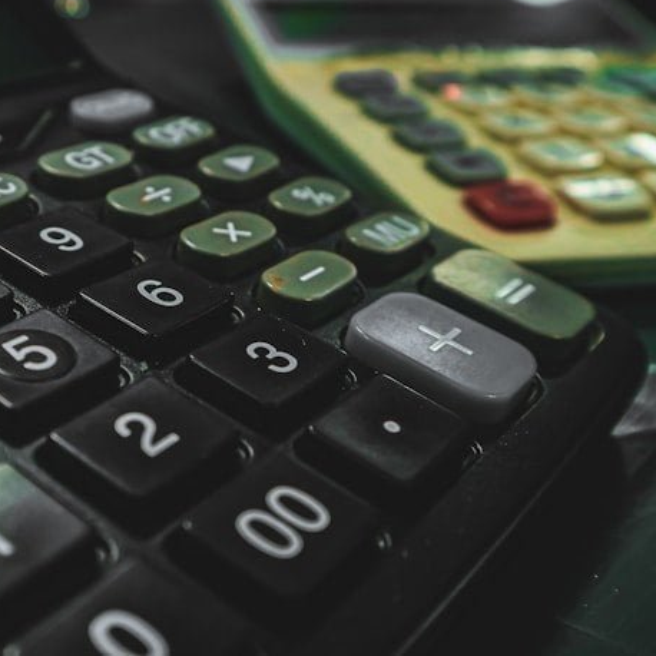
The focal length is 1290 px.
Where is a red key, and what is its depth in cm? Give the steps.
Pixel: (512, 204)
Opposite edges: (464, 196), (556, 211)
Apparent size = sqrt((556 - 464)^2 + (211 - 196)^2) = 93 px
True size: about 1.3 cm
Depth = focal length * true size / apparent size = 1290 * 1.3 / 93 = 18.0 cm
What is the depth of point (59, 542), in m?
0.112
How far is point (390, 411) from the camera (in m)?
0.130
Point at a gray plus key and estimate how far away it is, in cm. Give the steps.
Pixel: (443, 355)
Opposite edges: (353, 317), (526, 393)
Apparent size = sqrt((526 - 353)^2 + (393 - 317)^2) = 189 px
True size: about 2.1 cm
Depth = focal length * true size / apparent size = 1290 * 2.1 / 189 = 14.3 cm
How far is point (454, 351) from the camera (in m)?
0.141
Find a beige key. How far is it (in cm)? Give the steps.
Pixel: (562, 155)
Opposite edges: (519, 151), (602, 158)
Apparent size = sqrt((602 - 519)^2 + (158 - 151)^2) = 83 px
True size: about 1.3 cm
Depth = focal length * true size / apparent size = 1290 * 1.3 / 83 = 20.2 cm
